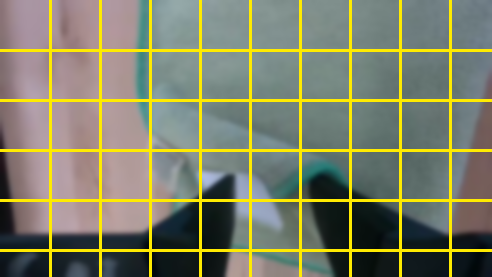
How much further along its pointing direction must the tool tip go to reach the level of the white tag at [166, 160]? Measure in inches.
2.0 inches
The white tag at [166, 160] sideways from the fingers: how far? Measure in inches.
2.5 inches left
